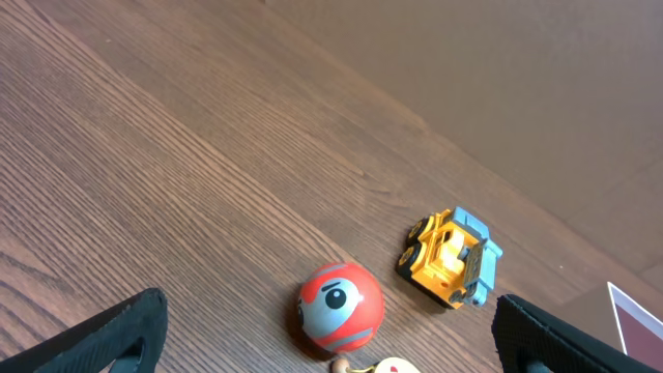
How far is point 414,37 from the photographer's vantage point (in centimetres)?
53.9

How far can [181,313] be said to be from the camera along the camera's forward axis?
21.2 centimetres

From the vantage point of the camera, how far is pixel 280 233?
28.9 centimetres

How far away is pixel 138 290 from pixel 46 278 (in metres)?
0.048

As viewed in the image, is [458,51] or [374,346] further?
[458,51]

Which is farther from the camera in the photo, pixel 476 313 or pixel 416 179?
pixel 416 179

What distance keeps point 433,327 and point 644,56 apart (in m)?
0.454

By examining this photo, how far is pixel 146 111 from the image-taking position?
31.4cm

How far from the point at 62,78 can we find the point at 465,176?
507mm

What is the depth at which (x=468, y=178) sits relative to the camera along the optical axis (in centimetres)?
52.4

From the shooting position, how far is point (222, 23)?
1.651ft

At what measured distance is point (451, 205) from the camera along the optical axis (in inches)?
17.58

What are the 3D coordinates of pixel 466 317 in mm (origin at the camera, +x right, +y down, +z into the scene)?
(128, 125, 322)

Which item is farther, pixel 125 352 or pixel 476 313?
pixel 476 313

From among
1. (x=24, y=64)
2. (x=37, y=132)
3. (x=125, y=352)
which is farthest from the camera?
(x=24, y=64)

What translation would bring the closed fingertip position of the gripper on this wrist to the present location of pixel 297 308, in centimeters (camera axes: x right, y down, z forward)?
(-2.3, 4.9, 13.3)

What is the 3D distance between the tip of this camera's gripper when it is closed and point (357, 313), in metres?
0.121

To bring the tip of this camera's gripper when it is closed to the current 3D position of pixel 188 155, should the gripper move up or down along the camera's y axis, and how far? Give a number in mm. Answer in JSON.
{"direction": "up", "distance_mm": 62}

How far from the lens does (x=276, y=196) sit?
316mm

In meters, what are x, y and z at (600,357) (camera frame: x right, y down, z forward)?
(0.049, 0.031, 0.061)

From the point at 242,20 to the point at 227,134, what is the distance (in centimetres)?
29.6

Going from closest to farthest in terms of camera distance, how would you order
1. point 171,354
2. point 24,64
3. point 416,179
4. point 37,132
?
1. point 171,354
2. point 37,132
3. point 24,64
4. point 416,179

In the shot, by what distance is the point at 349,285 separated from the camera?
0.701 ft

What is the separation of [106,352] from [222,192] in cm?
22.7

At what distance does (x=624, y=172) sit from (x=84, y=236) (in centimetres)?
67.0

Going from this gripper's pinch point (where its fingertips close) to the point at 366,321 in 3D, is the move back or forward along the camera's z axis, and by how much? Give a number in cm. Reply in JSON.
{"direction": "forward", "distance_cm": 11.4}

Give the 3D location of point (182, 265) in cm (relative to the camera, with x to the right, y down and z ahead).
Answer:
(-10.4, 5.4, 23.2)
